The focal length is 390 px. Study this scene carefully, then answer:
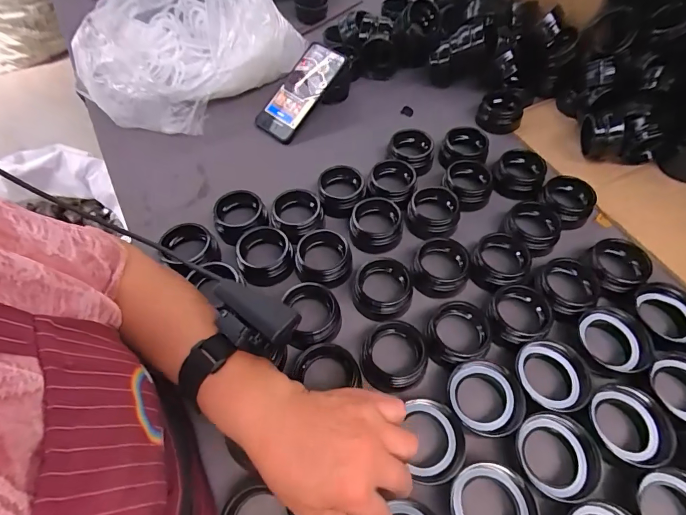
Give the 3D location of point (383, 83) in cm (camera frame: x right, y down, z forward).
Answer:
(7.1, -30.5, 68.6)

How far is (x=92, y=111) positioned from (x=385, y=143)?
1.461 feet

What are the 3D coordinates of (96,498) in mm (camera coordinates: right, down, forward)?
(-139, 136, 217)

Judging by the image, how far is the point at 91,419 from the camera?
230mm

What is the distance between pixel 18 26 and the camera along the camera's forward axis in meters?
1.94

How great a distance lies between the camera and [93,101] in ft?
1.98

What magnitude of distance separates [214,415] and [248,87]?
1.846 feet

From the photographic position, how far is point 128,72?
61.0 cm

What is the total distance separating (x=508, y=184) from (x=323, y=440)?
0.41 m

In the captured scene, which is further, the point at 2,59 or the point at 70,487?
the point at 2,59

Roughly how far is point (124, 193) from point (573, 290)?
1.874ft

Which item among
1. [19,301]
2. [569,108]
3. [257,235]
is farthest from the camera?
[569,108]

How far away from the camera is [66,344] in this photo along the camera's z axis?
241 mm

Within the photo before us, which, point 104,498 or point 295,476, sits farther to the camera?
point 295,476

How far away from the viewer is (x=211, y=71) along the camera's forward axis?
2.134 feet

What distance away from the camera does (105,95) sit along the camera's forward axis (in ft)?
1.98

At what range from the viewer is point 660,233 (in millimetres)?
488

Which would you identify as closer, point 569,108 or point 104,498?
point 104,498

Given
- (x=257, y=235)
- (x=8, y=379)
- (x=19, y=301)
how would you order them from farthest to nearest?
(x=257, y=235)
(x=19, y=301)
(x=8, y=379)

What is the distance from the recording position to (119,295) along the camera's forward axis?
31.7cm

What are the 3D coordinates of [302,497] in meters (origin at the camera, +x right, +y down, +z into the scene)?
(-0.027, 0.160, 0.257)

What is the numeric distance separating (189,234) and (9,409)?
0.940ft

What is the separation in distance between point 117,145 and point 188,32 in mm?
282
